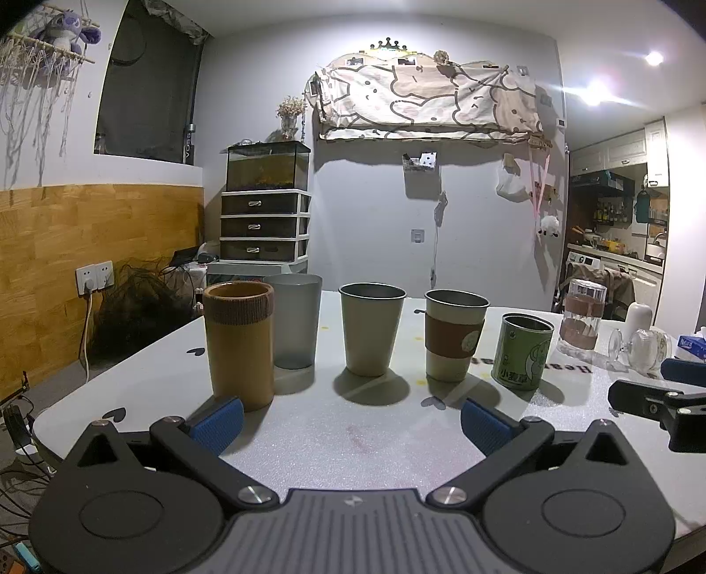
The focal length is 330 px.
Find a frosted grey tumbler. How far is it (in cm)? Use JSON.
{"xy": [298, 293], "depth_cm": 35.7}
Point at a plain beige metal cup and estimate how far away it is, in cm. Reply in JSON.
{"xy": [371, 307], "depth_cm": 34.7}
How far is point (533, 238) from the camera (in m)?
1.135
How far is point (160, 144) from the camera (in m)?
1.026
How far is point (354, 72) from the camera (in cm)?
103.6
